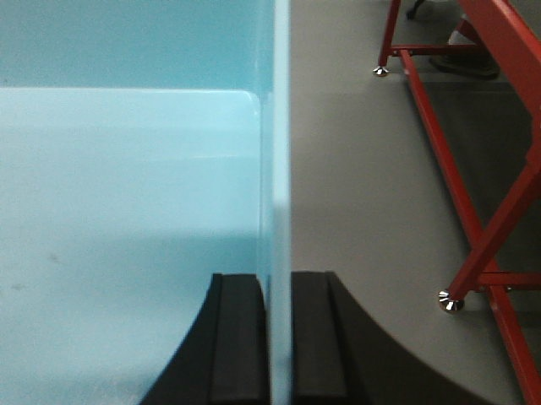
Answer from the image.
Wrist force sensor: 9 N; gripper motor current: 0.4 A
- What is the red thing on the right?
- It is a red metal frame standing on the floor on small feet.
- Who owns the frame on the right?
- The photo can't tell me that.
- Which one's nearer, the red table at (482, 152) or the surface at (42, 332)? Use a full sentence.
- Looking at the red table at (482, 152) and the surface at (42, 332), the camera sits closer to the surface at (42, 332).
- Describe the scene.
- A smooth, pale blue surface with a raised rim fills the left side, and dark gripper fingers reach in from the bottom edge. On the right, a red metal frame with shiny feet stands on a grey floor. Part of a shoe is visible near the top right.
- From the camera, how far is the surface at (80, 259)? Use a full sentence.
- In camera coordinates, the surface at (80, 259) has a depth of 8.0 in.
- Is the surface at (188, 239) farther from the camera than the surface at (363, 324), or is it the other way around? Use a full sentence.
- Of the surface at (188, 239) and the surface at (363, 324), the camera is farther from the surface at (188, 239).
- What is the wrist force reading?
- The wrist force sensor reads 9 N.
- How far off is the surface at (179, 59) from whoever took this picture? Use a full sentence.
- From the look of it, the surface at (179, 59) is 9.2 in from the camera.
